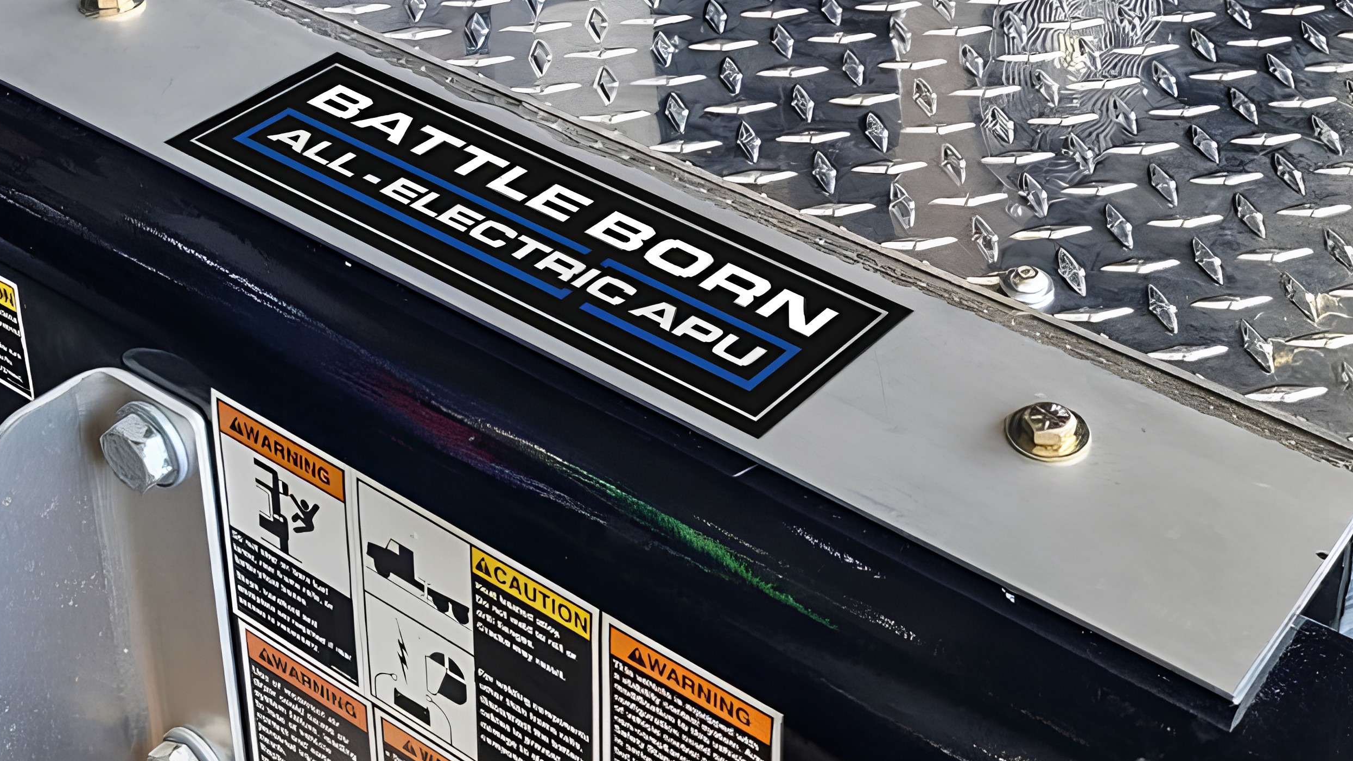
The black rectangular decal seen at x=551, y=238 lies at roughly 117.7 cm from the camera.
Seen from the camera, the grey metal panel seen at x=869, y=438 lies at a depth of 108.8 cm.
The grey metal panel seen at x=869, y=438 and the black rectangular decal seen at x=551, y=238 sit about 16.4 cm from each other.
